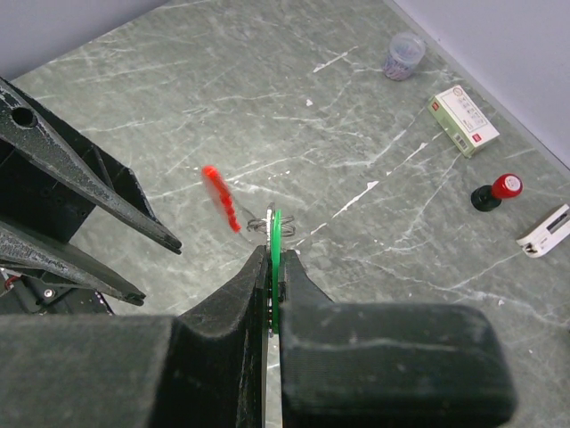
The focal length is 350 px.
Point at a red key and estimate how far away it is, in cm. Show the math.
Location: (220, 198)
Edges: (206, 166), (239, 232)
Size in pixels = √((239 − 206)² + (232 − 166)²) = 74 px
True size ≈ 11.8 cm
Depth = focal length × true size ÷ size in pixels = 350 × 11.8 ÷ 74 = 55.8 cm
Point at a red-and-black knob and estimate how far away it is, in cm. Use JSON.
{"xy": [499, 191], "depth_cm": 51.1}
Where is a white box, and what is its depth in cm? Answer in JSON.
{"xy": [463, 120], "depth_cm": 57.0}
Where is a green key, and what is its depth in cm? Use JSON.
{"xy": [276, 234], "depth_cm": 13.3}
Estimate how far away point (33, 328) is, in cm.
3.4
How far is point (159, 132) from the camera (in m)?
0.565
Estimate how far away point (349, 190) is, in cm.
55.8
